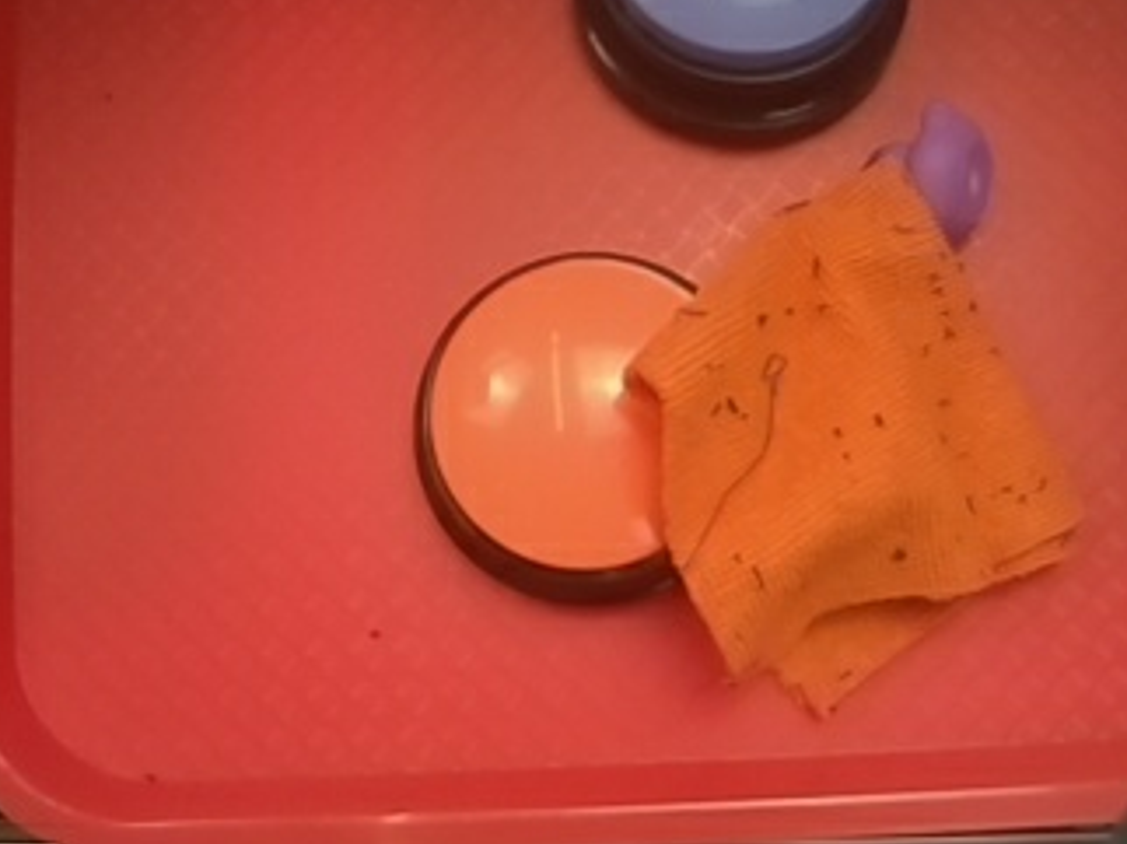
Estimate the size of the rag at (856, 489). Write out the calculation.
True span ≈ 10.4 cm
Edges: (732, 258), (930, 625)
Span in pixels = √((930 − 732)² + (625 − 258)²) = 417 px
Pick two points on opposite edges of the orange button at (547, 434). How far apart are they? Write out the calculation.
True span ≈ 8.1 cm
Edges: (536, 594), (561, 255)
Span in pixels = √((561 − 536)² + (594 − 255)²) = 340 px
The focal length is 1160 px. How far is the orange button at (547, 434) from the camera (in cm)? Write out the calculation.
Distance from the camera = focal length × true span ÷ span in pixels = 1160 × 8.1 ÷ 340 = 27.6 cm
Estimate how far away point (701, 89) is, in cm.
29.0
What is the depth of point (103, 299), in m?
0.300
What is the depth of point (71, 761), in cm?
28.9
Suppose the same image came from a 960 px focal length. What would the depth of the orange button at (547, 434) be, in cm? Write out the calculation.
Distance from the camera = focal length × true span ÷ span in pixels = 960 × 8.1 ÷ 340 = 22.9 cm
